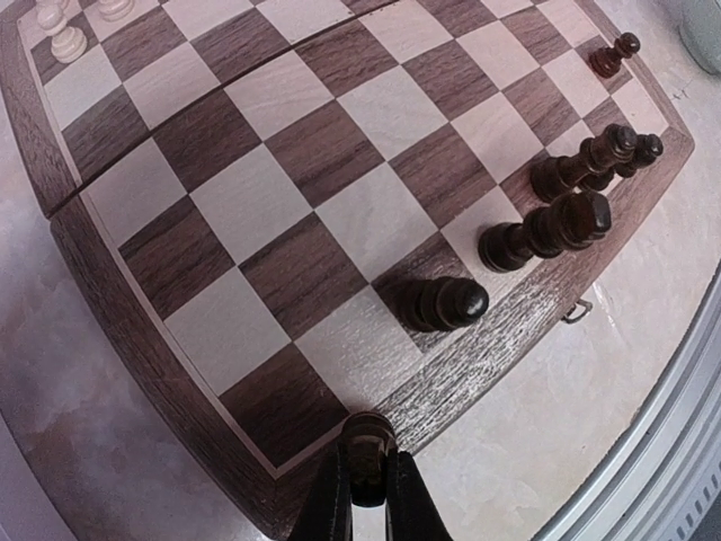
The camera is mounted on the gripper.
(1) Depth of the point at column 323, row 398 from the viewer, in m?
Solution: 0.122 metres
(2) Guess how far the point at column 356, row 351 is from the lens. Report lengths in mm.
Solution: 125 millimetres
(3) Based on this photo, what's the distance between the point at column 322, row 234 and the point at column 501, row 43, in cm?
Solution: 11.8 centimetres
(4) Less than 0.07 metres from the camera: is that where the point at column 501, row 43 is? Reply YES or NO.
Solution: NO
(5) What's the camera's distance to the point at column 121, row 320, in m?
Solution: 0.114 metres
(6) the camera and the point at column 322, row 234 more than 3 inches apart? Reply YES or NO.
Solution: YES
